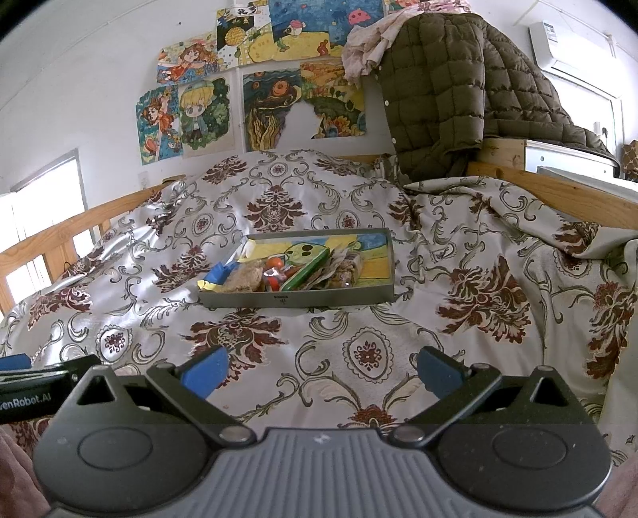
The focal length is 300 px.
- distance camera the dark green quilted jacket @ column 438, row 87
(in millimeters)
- I'd say 666 mm.
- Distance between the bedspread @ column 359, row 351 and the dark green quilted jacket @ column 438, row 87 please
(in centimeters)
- Around 75.4 cm, point to point.
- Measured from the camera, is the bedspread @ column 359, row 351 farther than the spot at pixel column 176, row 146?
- No.
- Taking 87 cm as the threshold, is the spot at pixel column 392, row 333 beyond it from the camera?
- No.
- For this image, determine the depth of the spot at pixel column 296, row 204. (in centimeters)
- It's about 79.1 cm away.
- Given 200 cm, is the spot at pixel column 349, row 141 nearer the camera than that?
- Yes.
